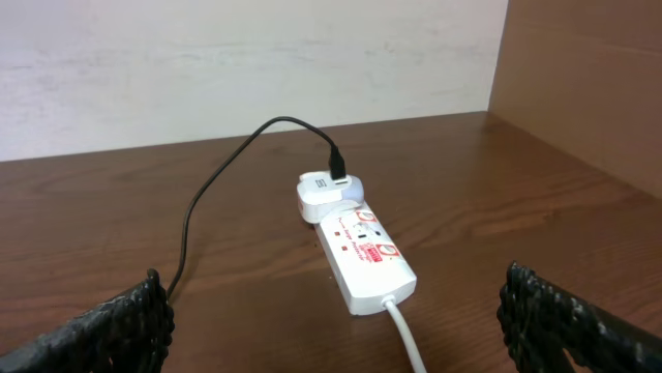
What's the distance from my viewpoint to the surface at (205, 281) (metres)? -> Roughly 0.315 metres.
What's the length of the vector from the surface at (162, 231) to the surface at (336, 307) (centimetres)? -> Roughly 21.8 centimetres.
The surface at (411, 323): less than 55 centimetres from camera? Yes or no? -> Yes.
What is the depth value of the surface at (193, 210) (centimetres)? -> Roughly 41.0 centimetres.
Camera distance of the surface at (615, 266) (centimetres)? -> Roughly 33.1 centimetres.
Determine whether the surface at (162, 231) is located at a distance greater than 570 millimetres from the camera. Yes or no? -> No.
